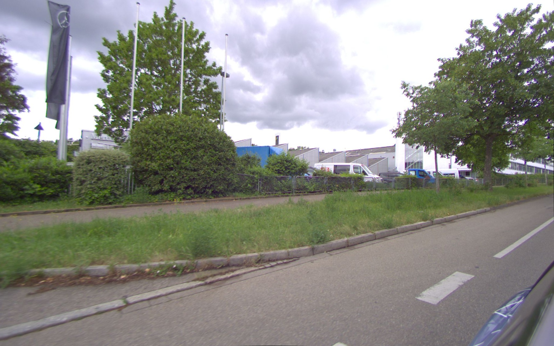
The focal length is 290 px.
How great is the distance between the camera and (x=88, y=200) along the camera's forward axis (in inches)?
350

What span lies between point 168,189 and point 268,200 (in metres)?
3.82

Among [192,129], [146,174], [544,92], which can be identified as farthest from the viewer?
[544,92]

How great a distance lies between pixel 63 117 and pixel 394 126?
55.5 ft

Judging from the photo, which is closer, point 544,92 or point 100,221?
point 100,221

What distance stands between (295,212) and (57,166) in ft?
26.4

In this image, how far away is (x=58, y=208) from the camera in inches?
326

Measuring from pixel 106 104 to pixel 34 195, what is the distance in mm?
10397

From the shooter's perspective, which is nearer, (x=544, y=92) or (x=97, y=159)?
(x=97, y=159)

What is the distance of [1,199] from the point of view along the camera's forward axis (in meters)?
8.27

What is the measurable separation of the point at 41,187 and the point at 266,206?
280 inches

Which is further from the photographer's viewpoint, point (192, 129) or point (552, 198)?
point (552, 198)

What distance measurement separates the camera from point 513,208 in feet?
39.4

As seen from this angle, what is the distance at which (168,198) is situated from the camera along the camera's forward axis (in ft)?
34.2

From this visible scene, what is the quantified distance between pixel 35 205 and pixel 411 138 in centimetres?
1425

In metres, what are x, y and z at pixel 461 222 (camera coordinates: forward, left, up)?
(8.54, -5.61, -1.53)

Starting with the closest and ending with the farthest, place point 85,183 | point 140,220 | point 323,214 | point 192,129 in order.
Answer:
point 140,220 < point 323,214 < point 85,183 < point 192,129

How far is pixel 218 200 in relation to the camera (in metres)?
11.3

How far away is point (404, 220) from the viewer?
780 cm

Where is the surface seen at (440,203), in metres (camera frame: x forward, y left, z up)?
(10.97, -6.41, -1.26)

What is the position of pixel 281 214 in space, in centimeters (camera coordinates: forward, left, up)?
(781, -22, -118)

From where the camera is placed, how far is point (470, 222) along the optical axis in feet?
28.1

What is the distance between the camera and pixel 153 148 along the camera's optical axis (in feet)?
33.5
